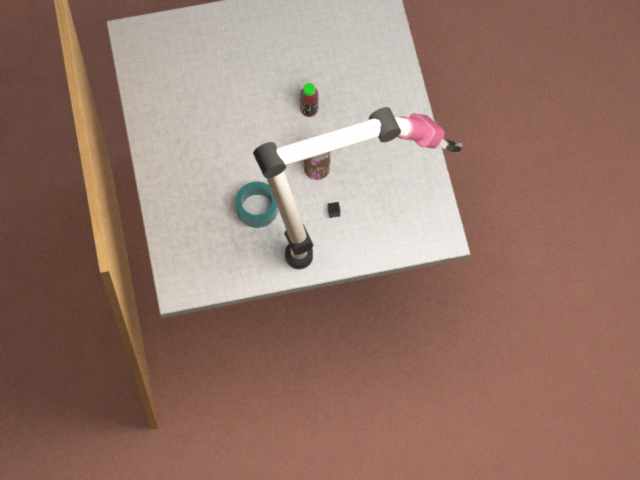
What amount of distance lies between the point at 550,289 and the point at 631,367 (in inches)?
13.32

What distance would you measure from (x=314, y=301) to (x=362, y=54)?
38.12 inches

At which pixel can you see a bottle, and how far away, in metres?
(309,100), 3.964 metres

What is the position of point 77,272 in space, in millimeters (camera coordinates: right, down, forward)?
(-742, 99, 4831)

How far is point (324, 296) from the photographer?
4806 millimetres

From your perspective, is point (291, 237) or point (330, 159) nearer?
point (291, 237)

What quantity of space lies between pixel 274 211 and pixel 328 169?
7.16 inches

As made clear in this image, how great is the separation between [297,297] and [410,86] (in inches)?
38.31

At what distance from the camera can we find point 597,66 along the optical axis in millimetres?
5124

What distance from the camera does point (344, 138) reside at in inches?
131.95

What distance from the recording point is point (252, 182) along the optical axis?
391.5cm

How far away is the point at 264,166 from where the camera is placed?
3298mm

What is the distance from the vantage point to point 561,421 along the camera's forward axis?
465.9 centimetres

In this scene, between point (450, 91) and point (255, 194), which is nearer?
point (255, 194)

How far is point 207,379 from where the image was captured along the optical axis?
4701 millimetres

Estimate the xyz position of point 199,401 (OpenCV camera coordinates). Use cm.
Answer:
(-35.7, 47.8, 467.4)

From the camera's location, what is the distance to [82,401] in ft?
15.33

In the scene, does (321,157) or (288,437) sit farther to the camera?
(288,437)
